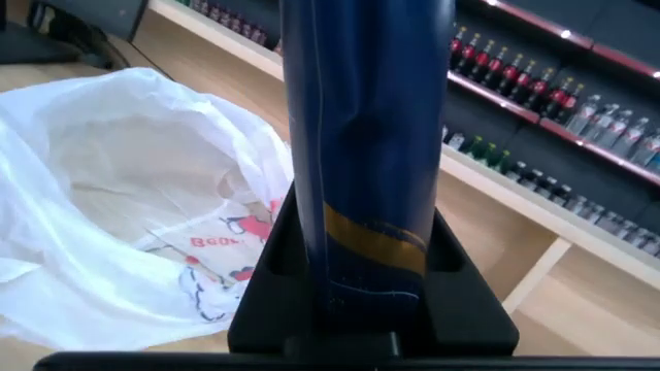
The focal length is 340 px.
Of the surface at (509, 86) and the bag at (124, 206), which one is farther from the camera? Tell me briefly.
The surface at (509, 86) is further.
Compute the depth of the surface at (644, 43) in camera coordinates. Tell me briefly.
The depth is 76.1 inches.
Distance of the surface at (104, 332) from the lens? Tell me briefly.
8.3 inches.
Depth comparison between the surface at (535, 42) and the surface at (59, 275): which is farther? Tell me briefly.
It's the surface at (535, 42).
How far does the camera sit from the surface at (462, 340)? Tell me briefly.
About 2.5 inches.
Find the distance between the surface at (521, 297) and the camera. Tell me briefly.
Around 17.8 inches.
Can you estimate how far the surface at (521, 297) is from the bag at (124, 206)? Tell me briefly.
That's roughly 19.9 inches.
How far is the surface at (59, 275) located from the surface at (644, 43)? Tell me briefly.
My estimate is 110.4 inches.
